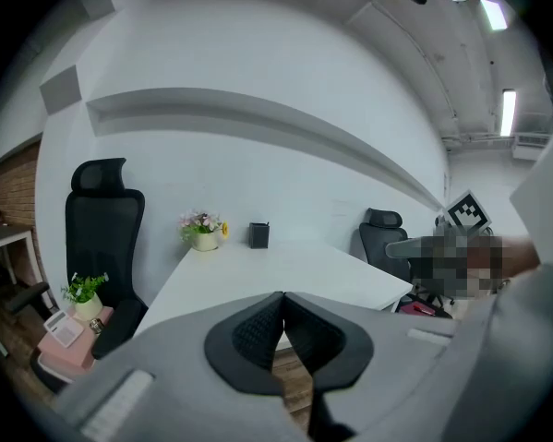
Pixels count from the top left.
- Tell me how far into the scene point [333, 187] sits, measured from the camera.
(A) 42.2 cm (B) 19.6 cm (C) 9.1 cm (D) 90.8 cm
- D
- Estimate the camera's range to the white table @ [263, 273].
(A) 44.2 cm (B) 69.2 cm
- A
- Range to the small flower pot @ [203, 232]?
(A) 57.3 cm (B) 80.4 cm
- A
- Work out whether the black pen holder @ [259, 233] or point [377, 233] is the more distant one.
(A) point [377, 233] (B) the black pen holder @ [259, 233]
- A
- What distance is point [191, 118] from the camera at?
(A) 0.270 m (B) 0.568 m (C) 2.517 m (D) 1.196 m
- B
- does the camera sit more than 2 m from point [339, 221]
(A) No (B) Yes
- A
